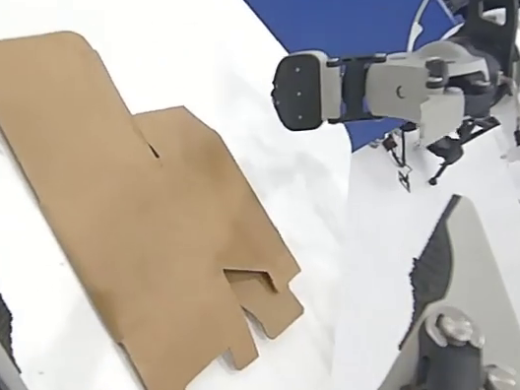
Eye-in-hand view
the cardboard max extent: 0.239m
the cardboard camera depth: 0.284m
